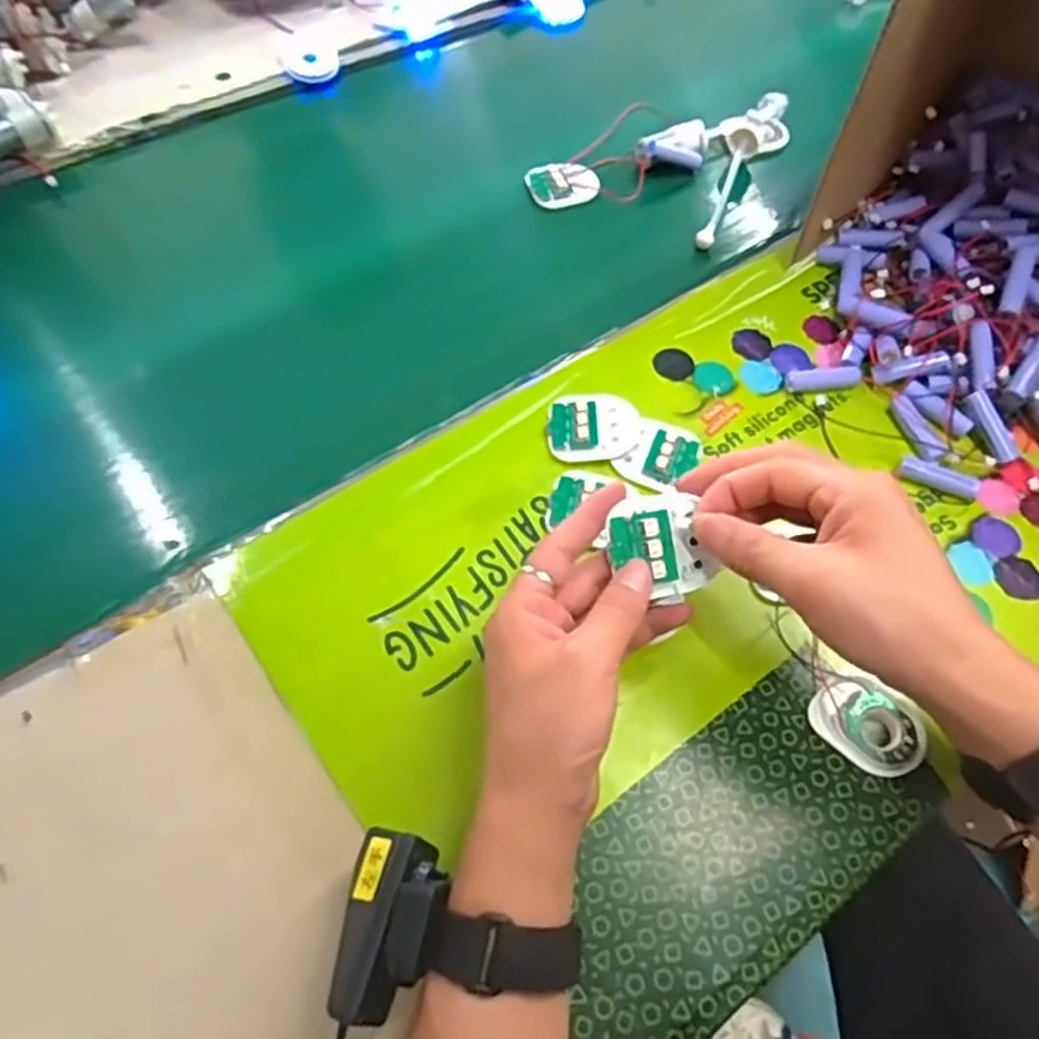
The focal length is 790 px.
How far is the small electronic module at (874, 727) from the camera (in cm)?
40.7
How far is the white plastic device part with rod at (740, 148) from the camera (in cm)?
65.1
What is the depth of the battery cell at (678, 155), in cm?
65.3
